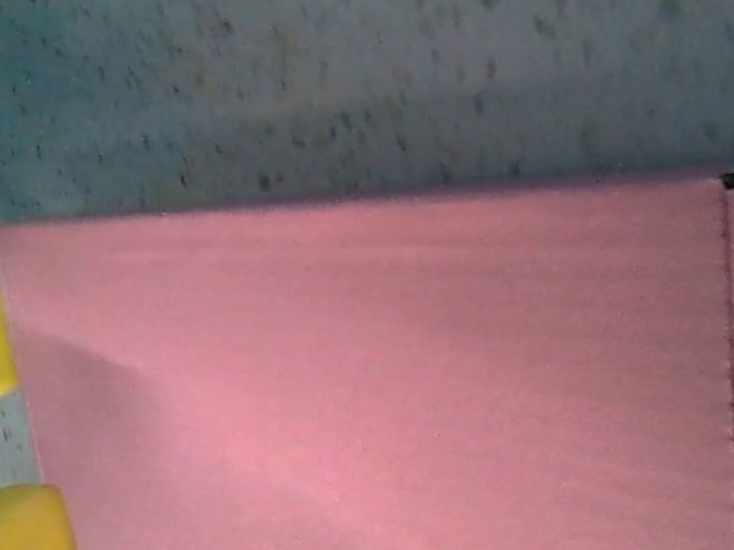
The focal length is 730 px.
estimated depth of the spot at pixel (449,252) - 4.1 in
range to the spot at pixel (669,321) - 3.4 in
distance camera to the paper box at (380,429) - 4.8 in
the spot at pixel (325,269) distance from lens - 4.8 in
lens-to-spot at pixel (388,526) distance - 4.9 in
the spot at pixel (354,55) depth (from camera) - 5.8 in
